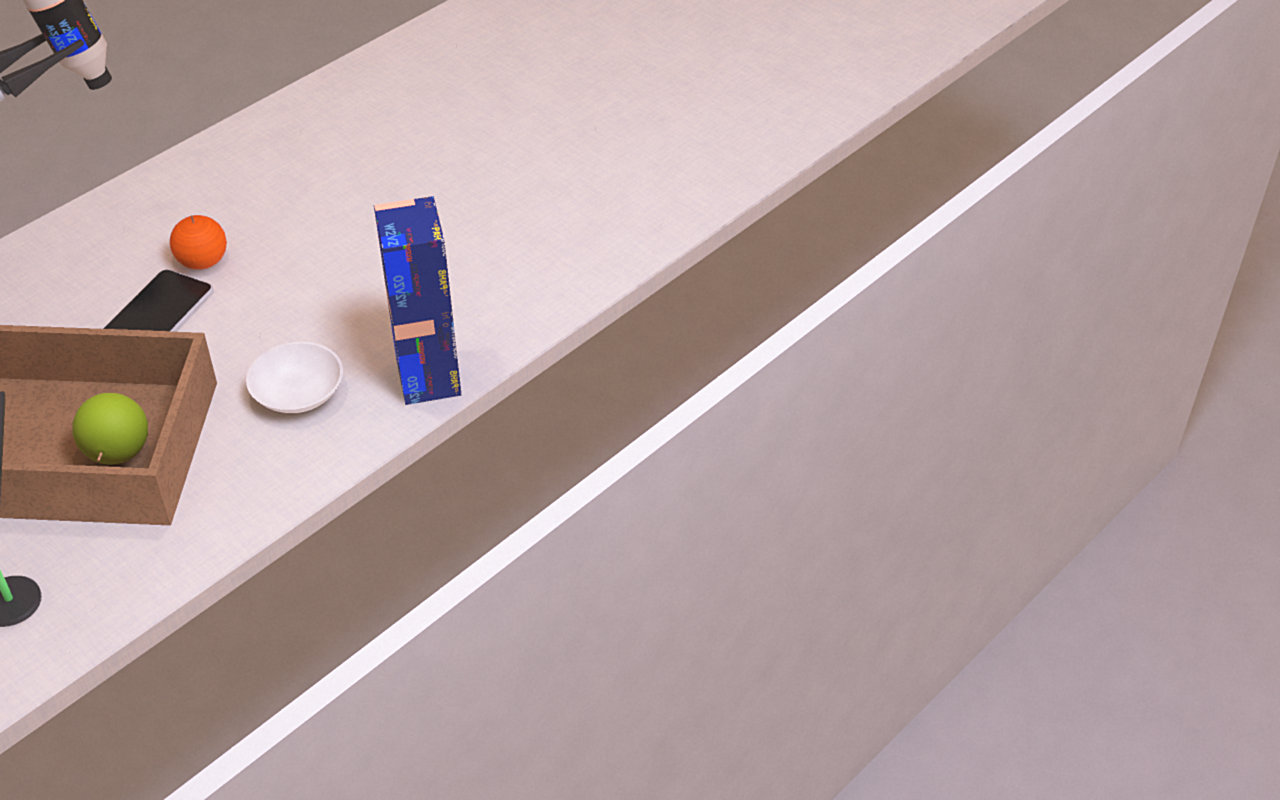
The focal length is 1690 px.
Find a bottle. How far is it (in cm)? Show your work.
Location: (69, 29)
Edges: (52, 50), (95, 24)
Span in pixels = √((95 − 52)² + (50 − 24)²) = 50 px
True span ≈ 5.8 cm
Distance from the camera = focal length × true span ÷ span in pixels = 1690 × 5.8 ÷ 50 = 196.0 cm
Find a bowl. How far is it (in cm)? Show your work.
Location: (294, 377)
Edges: (246, 377), (341, 377)
Span in pixels = 341 − 246 = 95 px
True span ≈ 10.0 cm
Distance from the camera = focal length × true span ÷ span in pixels = 1690 × 10.0 ÷ 95 = 177.9 cm
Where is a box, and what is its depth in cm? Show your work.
Location: (419, 298)
Edges: (388, 305), (450, 295)
Span in pixels = √((450 − 388)² + (305 − 295)²) = 63 px
True span ≈ 6.3 cm
Distance from the camera = focal length × true span ÷ span in pixels = 1690 × 6.3 ÷ 63 = 169.0 cm
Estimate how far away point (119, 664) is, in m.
1.593
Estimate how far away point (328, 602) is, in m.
2.537
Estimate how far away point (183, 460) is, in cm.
171.6
